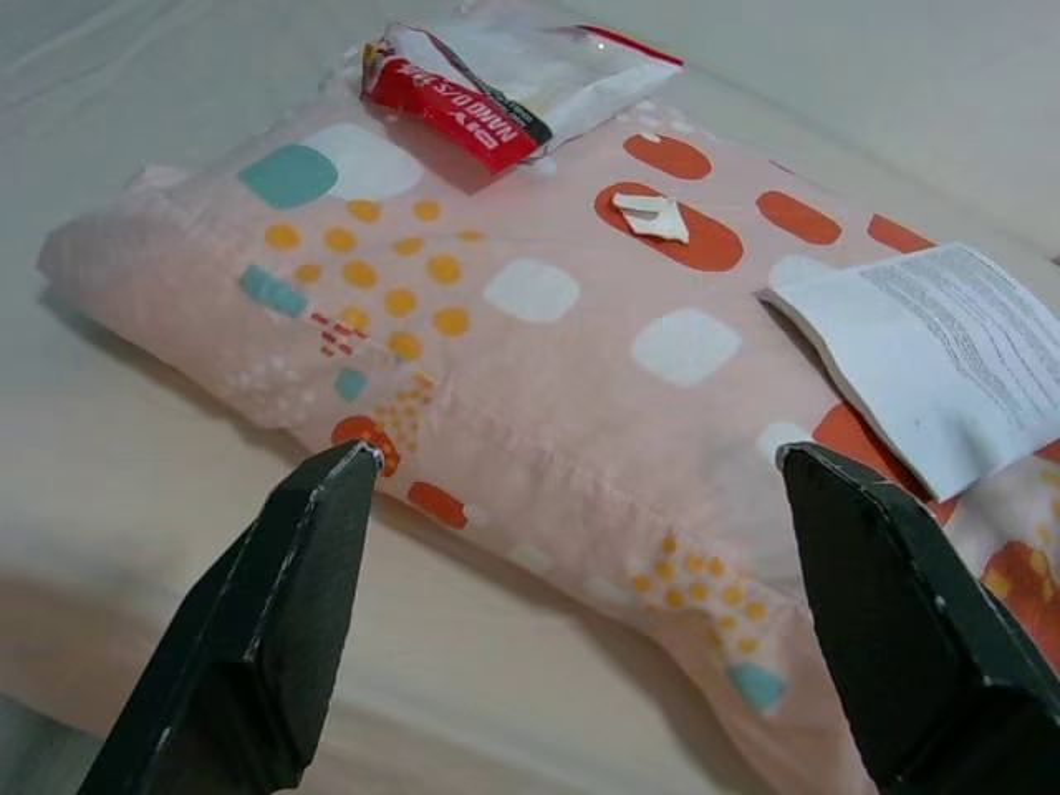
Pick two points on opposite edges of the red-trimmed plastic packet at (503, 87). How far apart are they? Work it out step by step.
Actual size ≈ 14.0 cm
Endpoints: (366, 45), (605, 118)
Size in pixels = √((605 - 366)² + (118 - 45)²) = 250 px
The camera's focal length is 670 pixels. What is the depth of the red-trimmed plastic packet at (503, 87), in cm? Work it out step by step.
Depth = focal length × actual size / size in pixels = 670 × 14.0 / 250 = 37.5 cm
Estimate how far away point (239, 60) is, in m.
0.62
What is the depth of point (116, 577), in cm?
32.3
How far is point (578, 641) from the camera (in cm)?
34.1
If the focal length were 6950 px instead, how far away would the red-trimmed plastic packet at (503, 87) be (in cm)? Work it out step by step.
Depth = focal length × actual size / size in pixels = 6950 × 14.0 / 250 = 389.2 cm
